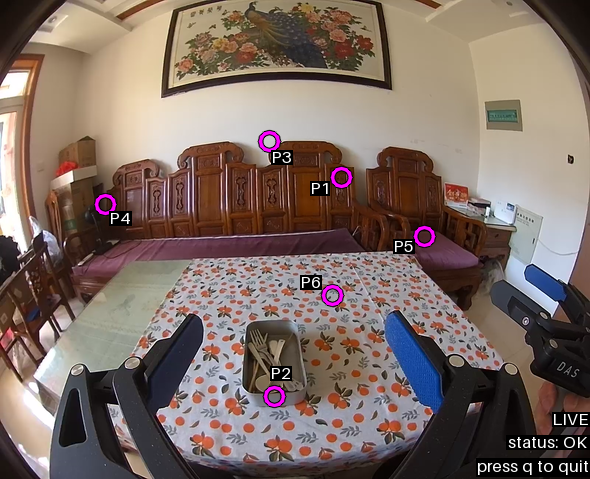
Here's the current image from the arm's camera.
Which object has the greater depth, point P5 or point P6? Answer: Point P5.
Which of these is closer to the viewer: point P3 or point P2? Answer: Point P2.
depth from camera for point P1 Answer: 5.1 feet.
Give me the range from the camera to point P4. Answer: 5.0 feet.
